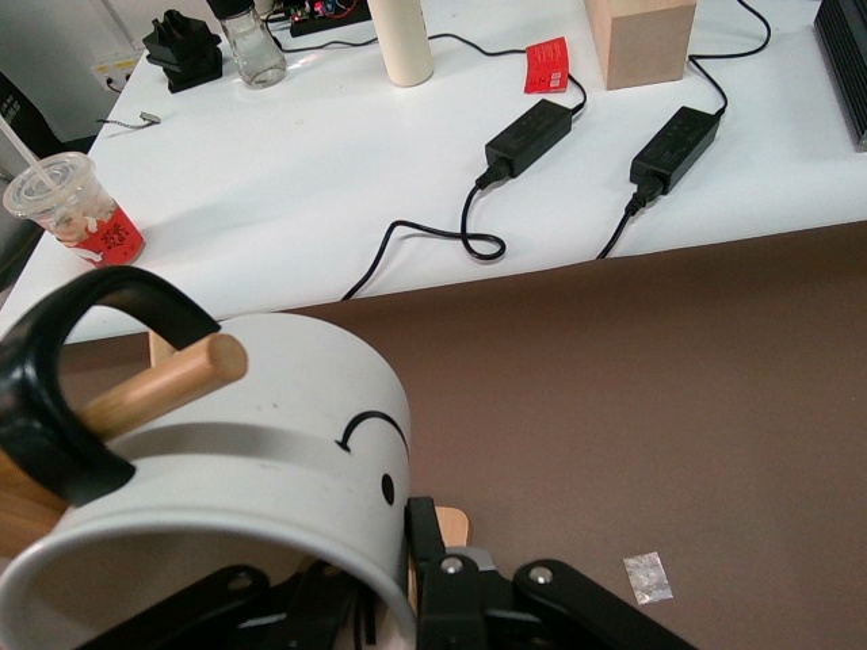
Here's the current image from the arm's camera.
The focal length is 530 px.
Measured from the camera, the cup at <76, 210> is 56.7 centimeters away.
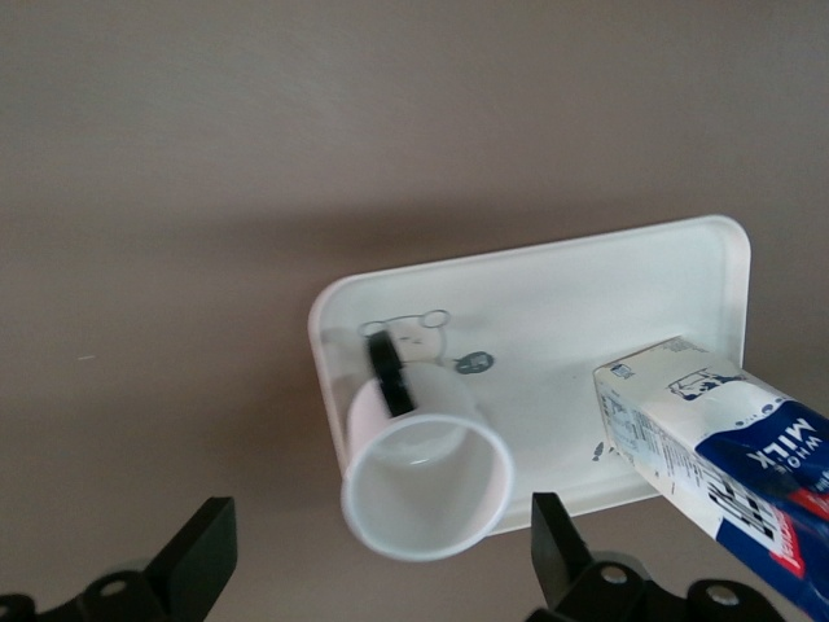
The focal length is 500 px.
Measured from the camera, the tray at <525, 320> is 34.7 centimeters away.
